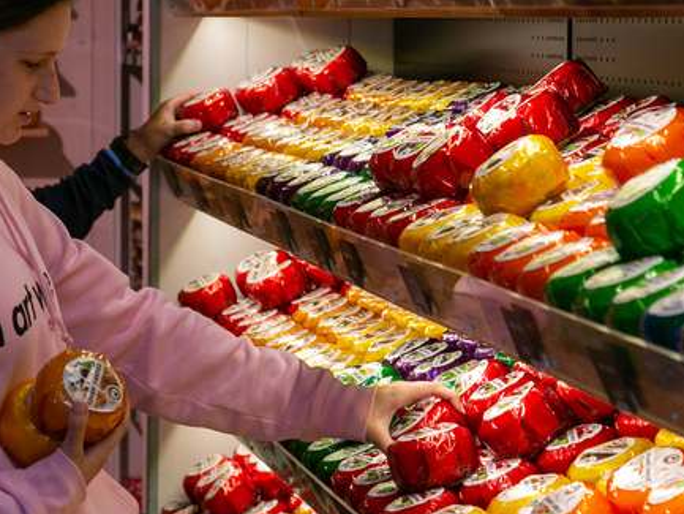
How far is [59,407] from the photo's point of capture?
1495 millimetres

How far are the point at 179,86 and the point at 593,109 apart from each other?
1326 millimetres

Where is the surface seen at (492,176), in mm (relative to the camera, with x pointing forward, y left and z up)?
(1471, -185, 99)

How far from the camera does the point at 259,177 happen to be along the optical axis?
2.18 meters

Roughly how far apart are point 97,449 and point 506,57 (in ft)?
3.91

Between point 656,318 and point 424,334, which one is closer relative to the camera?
point 656,318

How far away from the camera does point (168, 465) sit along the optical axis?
116 inches

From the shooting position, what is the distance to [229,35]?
2902mm

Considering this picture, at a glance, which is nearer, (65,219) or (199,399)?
(199,399)

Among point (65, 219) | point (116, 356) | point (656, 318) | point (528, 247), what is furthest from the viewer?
point (65, 219)

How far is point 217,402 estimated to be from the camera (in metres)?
2.02

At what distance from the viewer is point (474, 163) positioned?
1.62m

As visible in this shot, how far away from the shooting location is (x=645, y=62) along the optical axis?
193 centimetres

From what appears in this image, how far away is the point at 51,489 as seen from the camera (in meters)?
1.48

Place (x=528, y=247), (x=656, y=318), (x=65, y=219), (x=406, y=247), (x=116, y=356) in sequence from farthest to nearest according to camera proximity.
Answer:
(x=65, y=219), (x=116, y=356), (x=406, y=247), (x=528, y=247), (x=656, y=318)

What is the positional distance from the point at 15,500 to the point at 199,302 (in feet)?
4.53

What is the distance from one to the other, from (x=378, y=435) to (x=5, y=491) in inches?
23.8

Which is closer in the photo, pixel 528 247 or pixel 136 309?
pixel 528 247

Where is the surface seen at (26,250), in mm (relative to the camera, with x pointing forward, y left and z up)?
(1675, 447, 9)

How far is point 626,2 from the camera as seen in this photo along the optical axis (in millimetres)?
1122

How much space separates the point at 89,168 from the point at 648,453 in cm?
167

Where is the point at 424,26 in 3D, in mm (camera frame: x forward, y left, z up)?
(2733, -188, 529)

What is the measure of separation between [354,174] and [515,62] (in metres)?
0.50
